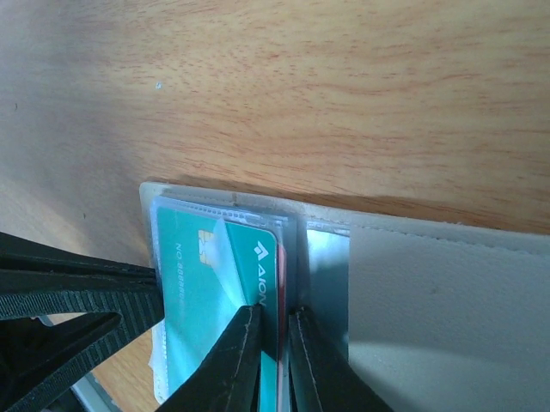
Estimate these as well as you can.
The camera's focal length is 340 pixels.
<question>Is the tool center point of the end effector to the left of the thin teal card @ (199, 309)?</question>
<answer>no</answer>
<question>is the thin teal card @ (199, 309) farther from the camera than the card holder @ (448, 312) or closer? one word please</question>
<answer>farther</answer>
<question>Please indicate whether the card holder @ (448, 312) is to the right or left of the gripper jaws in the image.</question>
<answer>right</answer>
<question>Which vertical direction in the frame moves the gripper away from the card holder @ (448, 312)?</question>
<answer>down</answer>
